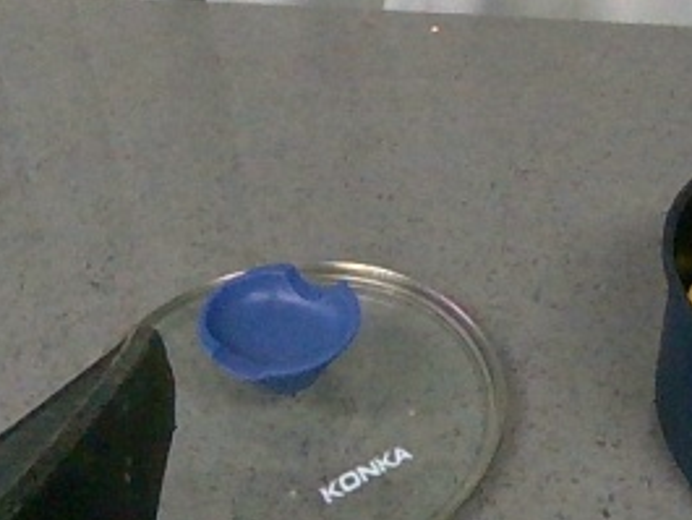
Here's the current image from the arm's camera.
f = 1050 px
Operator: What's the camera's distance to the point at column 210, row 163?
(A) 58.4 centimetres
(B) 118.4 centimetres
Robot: (A) 58.4 centimetres
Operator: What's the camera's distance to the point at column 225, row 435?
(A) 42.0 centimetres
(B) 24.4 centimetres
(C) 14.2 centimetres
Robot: (A) 42.0 centimetres
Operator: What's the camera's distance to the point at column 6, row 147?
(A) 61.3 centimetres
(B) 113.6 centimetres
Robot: (A) 61.3 centimetres
